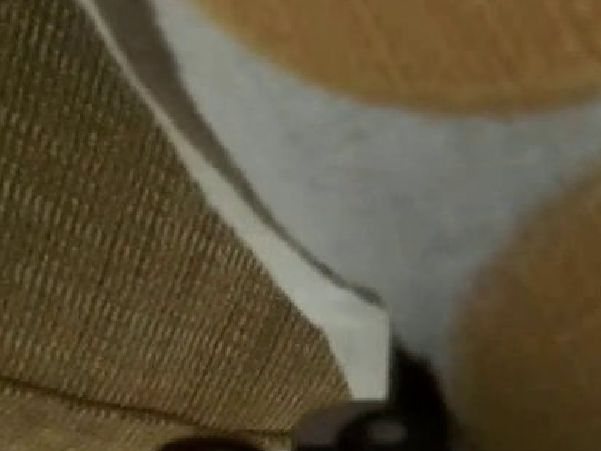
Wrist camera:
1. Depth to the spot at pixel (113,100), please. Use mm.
334 mm.
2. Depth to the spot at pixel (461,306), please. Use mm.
105 mm.
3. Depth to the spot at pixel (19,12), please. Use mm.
320 mm.
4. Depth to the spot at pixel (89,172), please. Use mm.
339 mm.
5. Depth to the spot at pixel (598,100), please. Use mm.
84 mm.
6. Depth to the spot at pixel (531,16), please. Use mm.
82 mm.
